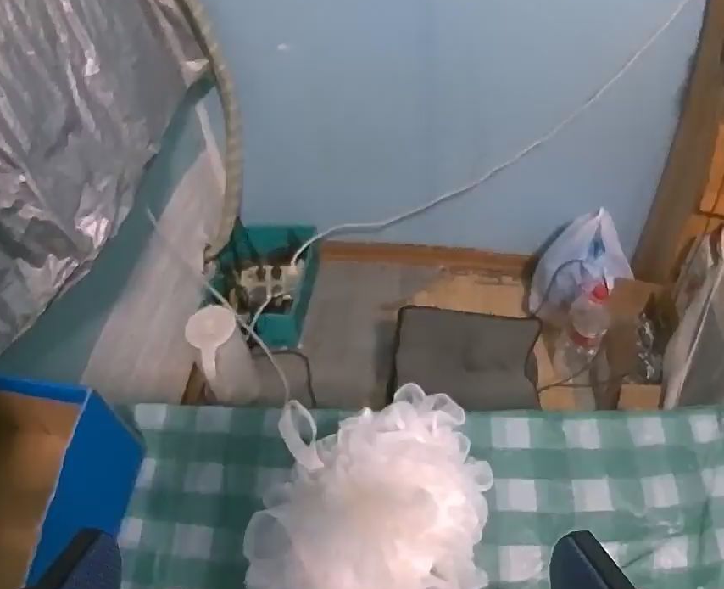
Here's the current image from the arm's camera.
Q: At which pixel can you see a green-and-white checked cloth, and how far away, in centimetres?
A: (596, 493), 39.4 centimetres
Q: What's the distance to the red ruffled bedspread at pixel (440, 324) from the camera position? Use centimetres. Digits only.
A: not in this picture
